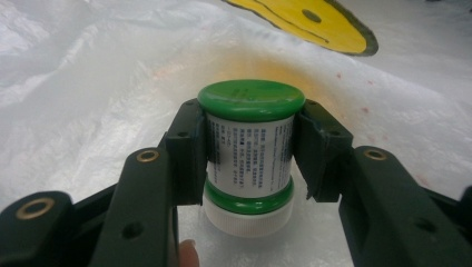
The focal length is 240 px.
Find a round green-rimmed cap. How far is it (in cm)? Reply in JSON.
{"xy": [248, 105], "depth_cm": 7.7}
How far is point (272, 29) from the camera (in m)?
0.23
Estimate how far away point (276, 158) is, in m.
0.08
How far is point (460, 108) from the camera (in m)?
0.19
